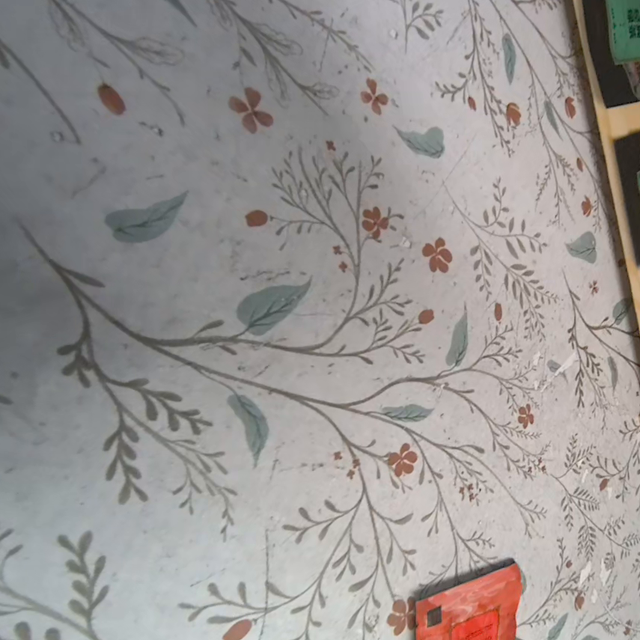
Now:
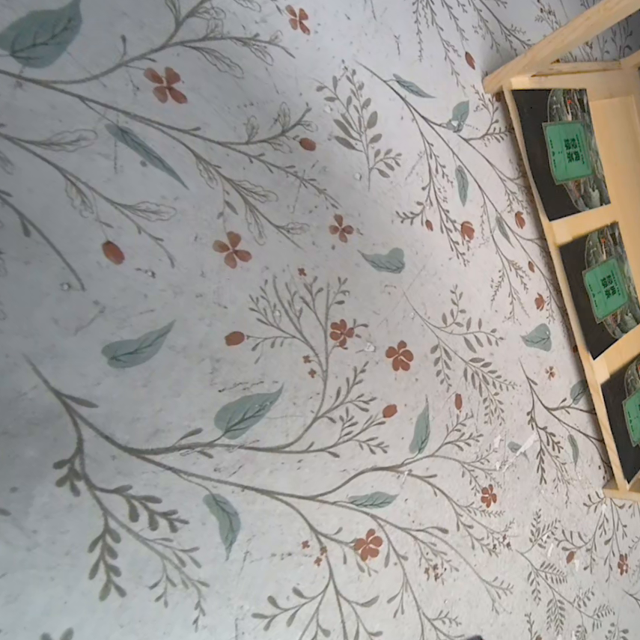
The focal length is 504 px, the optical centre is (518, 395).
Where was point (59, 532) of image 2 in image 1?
[70, 426]
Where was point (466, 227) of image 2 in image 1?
[512, 109]
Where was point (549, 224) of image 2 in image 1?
[605, 113]
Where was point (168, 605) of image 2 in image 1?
[194, 512]
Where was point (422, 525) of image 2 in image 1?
[458, 443]
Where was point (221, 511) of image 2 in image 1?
[247, 414]
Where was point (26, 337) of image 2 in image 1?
[14, 195]
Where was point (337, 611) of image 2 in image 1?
[370, 526]
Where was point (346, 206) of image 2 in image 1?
[380, 70]
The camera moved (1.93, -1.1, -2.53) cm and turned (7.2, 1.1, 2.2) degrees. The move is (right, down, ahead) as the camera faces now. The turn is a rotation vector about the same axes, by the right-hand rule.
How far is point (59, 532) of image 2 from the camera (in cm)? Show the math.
Match in image 1: (70, 426)
Lens distortion: small, but non-square pixels can throw off triangulation
Estimated depth ~ 17.6 cm
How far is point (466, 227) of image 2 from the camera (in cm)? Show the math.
Match in image 1: (512, 109)
Lens distortion: small, but non-square pixels can throw off triangulation
Estimated depth ~ 32.1 cm
